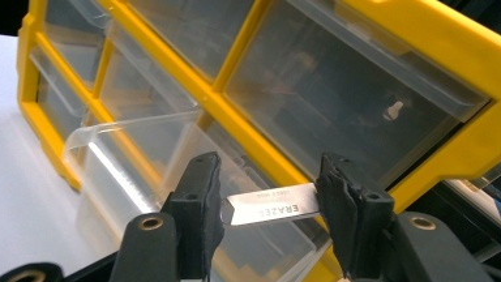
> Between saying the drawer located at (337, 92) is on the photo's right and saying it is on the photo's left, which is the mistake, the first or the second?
the second
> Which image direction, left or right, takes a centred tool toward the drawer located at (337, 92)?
right
